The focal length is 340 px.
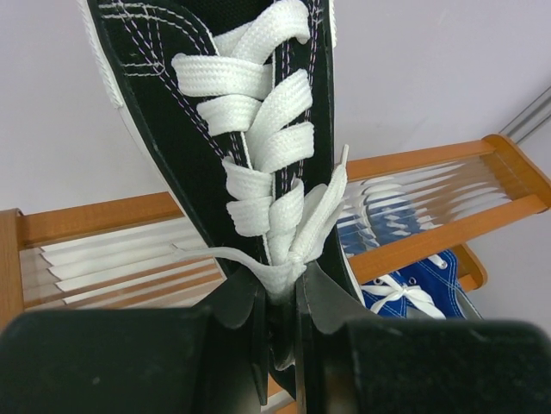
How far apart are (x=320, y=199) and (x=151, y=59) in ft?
0.21

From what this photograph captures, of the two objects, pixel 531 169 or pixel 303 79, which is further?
pixel 531 169

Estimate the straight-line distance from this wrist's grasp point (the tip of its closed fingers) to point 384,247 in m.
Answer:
0.14

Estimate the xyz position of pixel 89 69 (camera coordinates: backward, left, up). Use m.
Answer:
(-0.279, 0.160, 0.116)

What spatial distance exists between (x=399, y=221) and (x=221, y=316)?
0.36 metres

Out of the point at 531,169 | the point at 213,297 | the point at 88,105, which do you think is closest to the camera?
the point at 213,297

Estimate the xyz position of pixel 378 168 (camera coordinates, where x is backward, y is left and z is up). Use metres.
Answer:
(-0.315, -0.092, 0.036)

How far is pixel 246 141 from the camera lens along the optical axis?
9.8 cm

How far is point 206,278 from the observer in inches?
13.26

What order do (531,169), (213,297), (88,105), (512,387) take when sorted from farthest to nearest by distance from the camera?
(531,169), (88,105), (213,297), (512,387)

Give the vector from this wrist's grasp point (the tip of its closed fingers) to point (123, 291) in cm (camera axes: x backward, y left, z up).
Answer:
(-15.5, 14.4, -5.7)

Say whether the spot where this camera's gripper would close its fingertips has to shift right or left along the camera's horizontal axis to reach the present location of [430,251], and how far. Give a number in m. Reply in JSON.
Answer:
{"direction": "right", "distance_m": 0.122}

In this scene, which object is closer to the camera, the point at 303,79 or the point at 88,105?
the point at 303,79

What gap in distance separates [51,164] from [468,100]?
54.2 centimetres

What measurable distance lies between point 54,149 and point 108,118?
68 millimetres

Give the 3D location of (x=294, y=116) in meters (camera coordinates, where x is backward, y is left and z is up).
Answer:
(-0.098, -0.004, 0.027)

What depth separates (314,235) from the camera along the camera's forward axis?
0.11 m

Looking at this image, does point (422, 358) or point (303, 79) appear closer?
point (422, 358)

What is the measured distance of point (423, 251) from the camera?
0.27 meters

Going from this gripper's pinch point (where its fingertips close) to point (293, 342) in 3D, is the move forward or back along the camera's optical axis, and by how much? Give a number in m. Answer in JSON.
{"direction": "back", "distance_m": 0.039}

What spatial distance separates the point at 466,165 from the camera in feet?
1.40

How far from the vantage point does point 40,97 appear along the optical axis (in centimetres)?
28.6

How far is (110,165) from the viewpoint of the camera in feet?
1.23

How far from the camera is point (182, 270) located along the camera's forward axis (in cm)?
33.2

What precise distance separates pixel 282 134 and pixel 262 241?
0.03m

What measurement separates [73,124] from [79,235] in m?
0.17

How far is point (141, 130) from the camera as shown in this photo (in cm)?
9.9
